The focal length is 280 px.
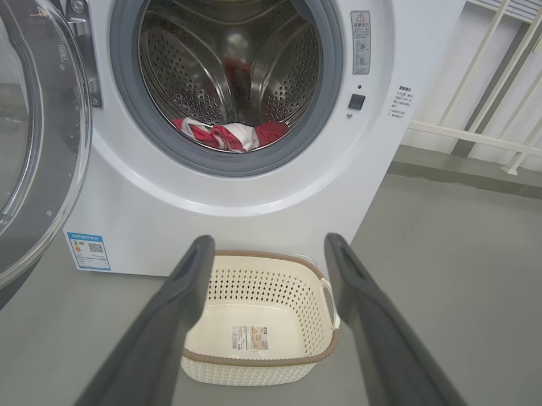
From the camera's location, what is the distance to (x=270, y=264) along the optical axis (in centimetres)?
63.2

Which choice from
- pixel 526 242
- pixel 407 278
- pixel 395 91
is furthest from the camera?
pixel 526 242

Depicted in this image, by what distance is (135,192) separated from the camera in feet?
1.692

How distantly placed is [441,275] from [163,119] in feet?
2.925

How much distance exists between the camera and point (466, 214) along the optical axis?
1197 millimetres

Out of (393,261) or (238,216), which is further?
(393,261)

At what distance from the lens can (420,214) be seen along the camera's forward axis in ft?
3.763

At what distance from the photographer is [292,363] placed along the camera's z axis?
43.4cm

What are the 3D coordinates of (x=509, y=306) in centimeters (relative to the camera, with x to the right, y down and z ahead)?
(69.3, 30.2, 80.4)

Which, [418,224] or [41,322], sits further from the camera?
[418,224]

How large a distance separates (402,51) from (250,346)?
1.952 ft

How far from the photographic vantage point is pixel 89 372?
491mm

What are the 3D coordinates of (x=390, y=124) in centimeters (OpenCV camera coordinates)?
(20.1, -13.2, 46.8)

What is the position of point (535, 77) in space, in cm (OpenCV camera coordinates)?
(122.9, -58.3, 124.4)

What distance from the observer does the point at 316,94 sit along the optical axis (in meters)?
0.448

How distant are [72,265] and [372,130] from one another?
0.726 metres

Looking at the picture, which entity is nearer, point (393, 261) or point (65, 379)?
point (65, 379)

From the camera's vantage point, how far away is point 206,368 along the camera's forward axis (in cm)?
43.5

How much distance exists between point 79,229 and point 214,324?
343 mm

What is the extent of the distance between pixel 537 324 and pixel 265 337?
2.540ft

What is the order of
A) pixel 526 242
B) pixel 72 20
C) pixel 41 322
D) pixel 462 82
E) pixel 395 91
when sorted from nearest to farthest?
pixel 72 20 → pixel 395 91 → pixel 41 322 → pixel 526 242 → pixel 462 82

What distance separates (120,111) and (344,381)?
2.119 feet

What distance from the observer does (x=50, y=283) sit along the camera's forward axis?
0.614m
